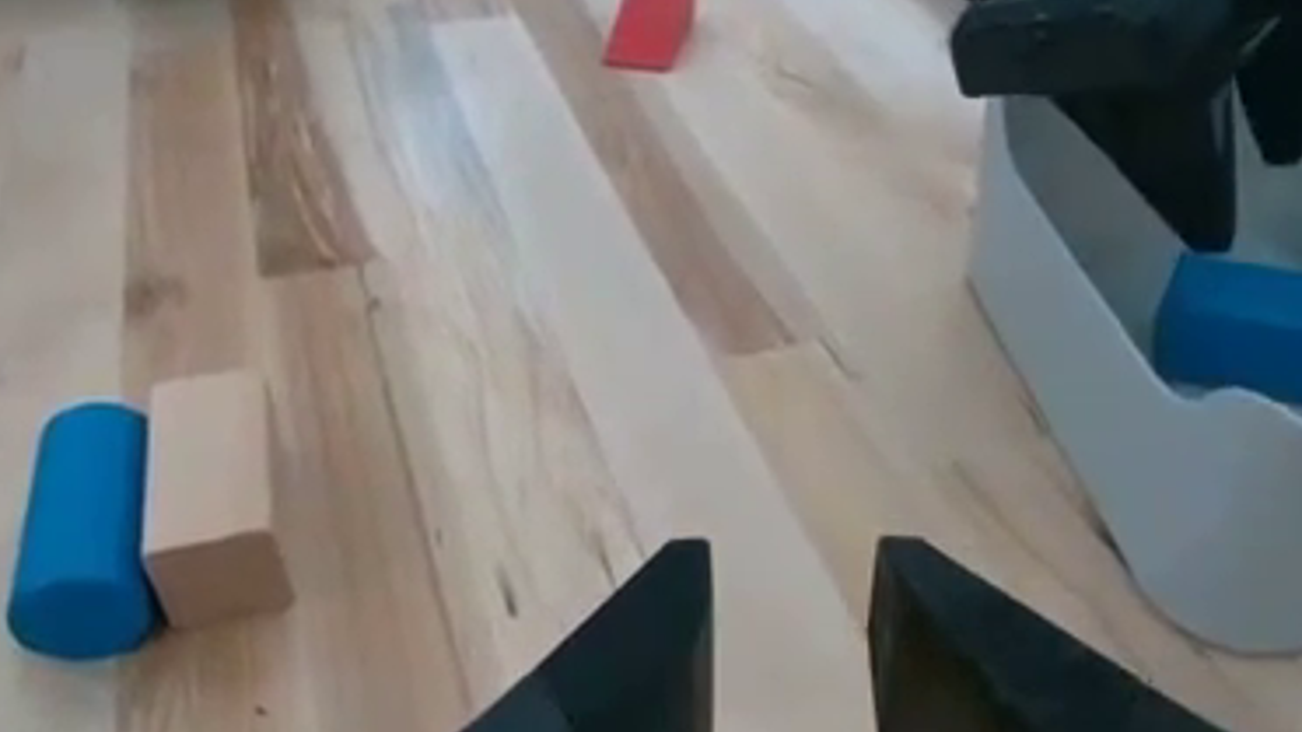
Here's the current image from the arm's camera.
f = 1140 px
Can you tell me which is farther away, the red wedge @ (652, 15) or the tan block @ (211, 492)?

the red wedge

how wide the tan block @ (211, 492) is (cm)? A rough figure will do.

approximately 3 cm

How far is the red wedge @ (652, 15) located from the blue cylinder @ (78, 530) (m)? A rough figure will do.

approximately 0.35 m

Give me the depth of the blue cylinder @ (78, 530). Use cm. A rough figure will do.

approximately 26 cm

